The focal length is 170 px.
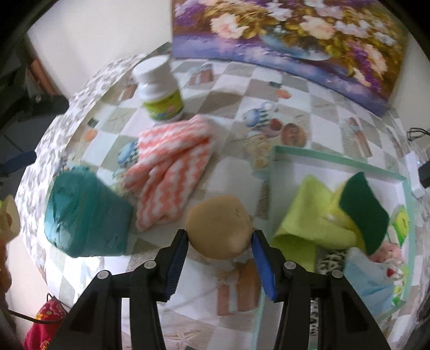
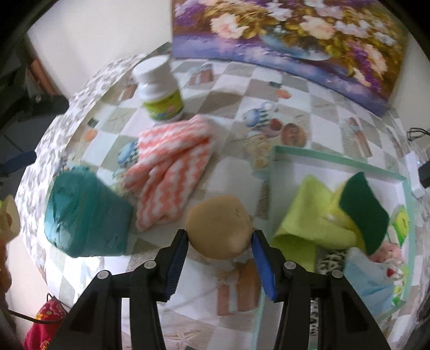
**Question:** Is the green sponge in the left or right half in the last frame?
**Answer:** right

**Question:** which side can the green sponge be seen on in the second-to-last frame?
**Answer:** right

